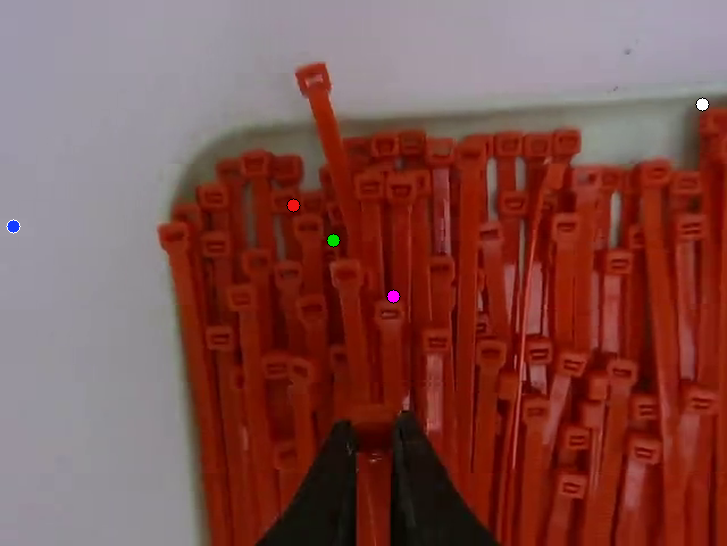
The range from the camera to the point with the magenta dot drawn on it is 6 inches.
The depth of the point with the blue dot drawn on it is 6 inches.
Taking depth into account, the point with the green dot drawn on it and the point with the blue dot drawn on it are 5 inches apart.
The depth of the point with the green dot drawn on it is 6 inches.
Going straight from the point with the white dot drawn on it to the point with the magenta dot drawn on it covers 5 inches.
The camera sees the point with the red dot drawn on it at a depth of 6 inches.
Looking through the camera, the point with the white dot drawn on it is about 5 inches away.
